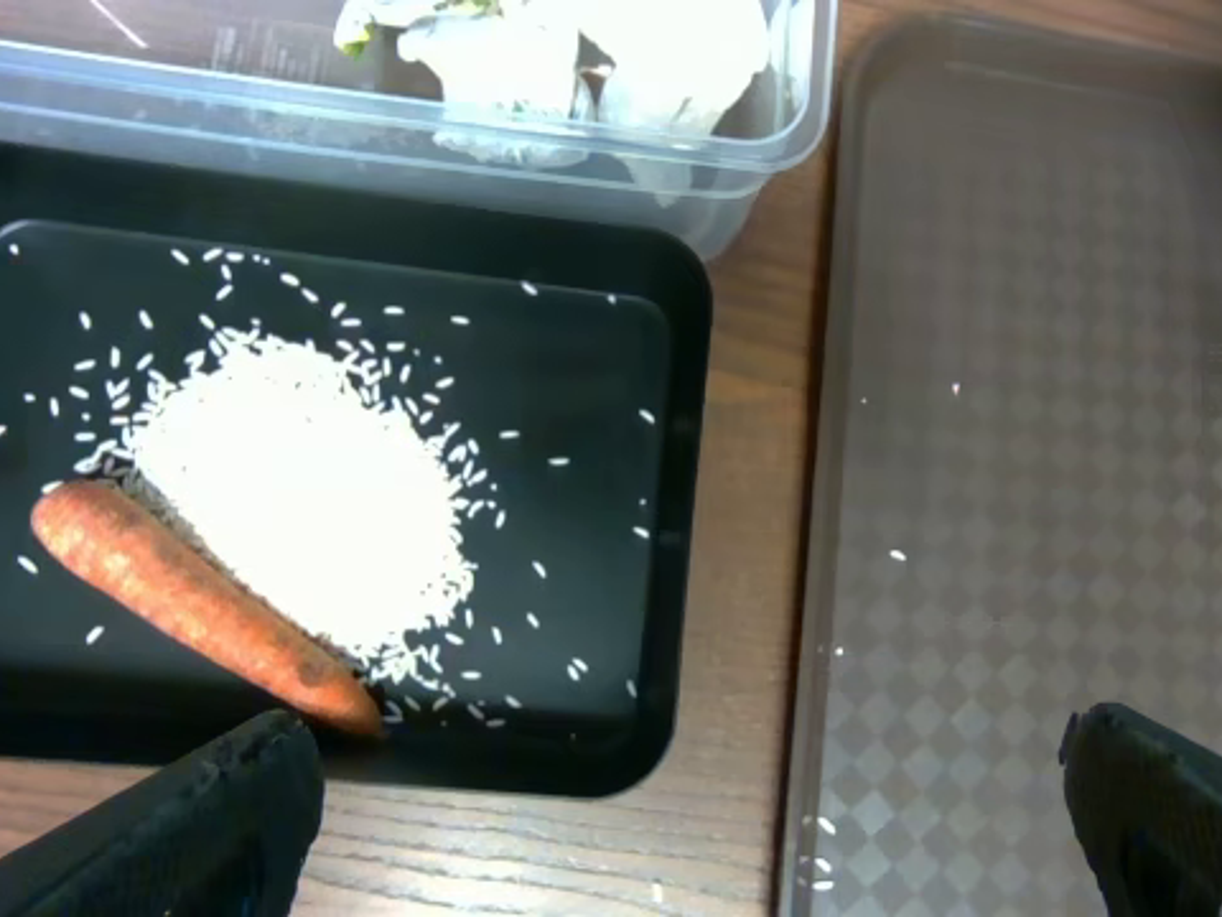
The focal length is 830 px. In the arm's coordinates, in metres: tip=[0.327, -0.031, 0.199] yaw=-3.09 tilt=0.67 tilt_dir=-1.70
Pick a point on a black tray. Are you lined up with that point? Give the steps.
Black tray: pixel (21, 233)
Spot straight below the gripper: (602, 668)
Offset right in the image ≈ -0.214 m
Offset up in the image ≈ 0.152 m
Image right, in the arm's axes = (cos(yaw), sin(yaw)) = (cos(-3.09), sin(-3.09)) = (-0.999, -0.052)
Image up, in the arm's axes = (-sin(yaw), cos(yaw)) = (0.052, -0.999)
Move = offset right × image right + offset up × image up = -0.214 × (-0.999, -0.052) + 0.152 × (0.052, -0.999) = (0.222, -0.141) m
Goal = tip + move = (0.327, -0.031) + (0.222, -0.141) = (0.549, -0.172) m
Distance to move = √(0.222² + (-0.141)²) = 0.263 m
Lined up (within 0.02 m)? 0.263 ≥ 0.02, so no
